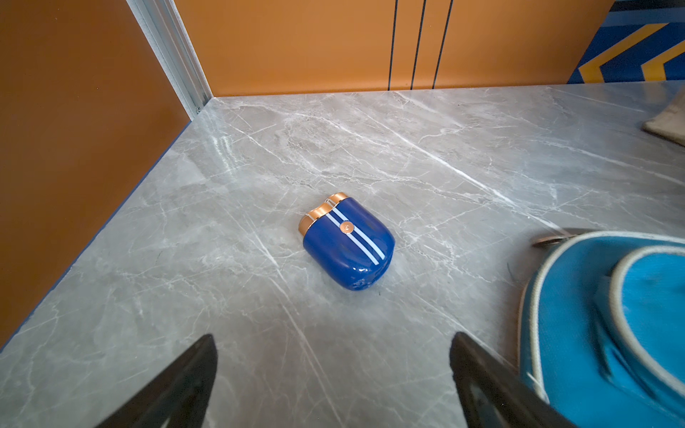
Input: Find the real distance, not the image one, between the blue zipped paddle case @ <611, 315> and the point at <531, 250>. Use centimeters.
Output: about 7.7 cm
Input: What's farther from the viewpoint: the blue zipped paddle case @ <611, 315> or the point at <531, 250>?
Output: the point at <531, 250>
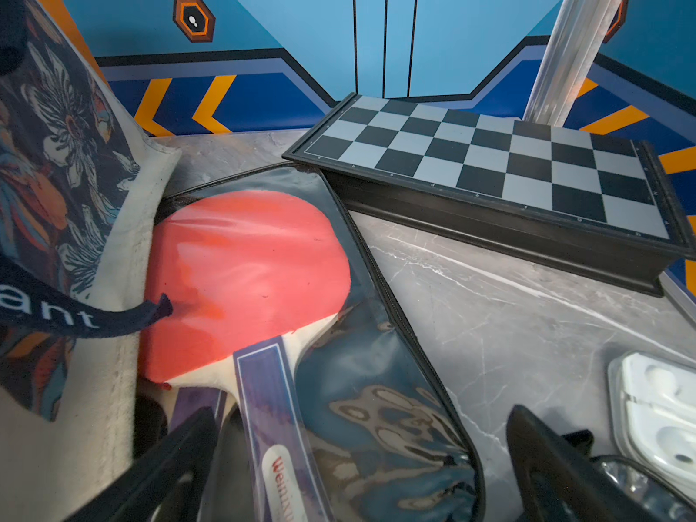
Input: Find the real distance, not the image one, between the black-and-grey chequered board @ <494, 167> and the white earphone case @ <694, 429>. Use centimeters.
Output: about 19.7 cm
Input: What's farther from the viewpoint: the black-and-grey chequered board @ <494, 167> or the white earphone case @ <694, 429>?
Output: the black-and-grey chequered board
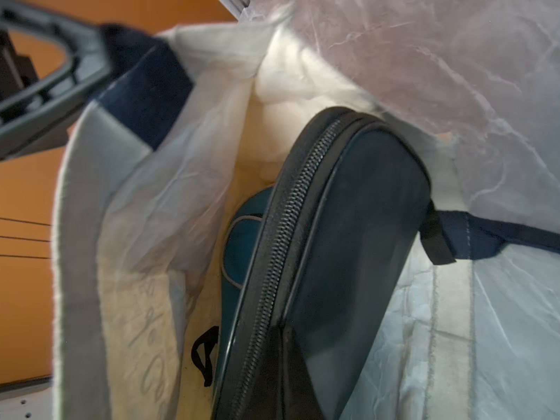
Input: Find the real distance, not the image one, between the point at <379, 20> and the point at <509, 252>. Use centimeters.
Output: about 29.5 cm
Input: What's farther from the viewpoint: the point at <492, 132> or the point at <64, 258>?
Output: the point at <492, 132>
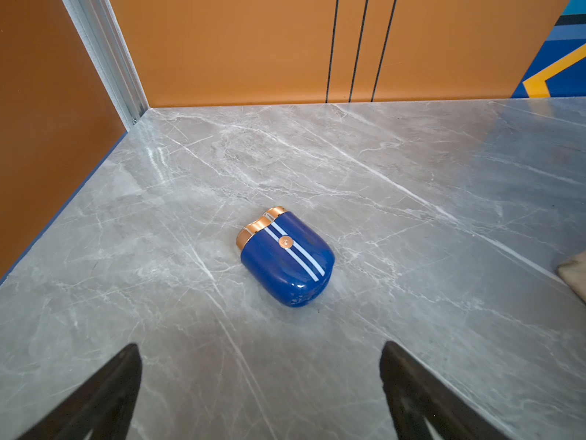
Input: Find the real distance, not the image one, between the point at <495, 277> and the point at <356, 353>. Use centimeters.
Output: about 12.0 cm
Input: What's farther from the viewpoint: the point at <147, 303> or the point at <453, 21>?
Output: the point at <453, 21>
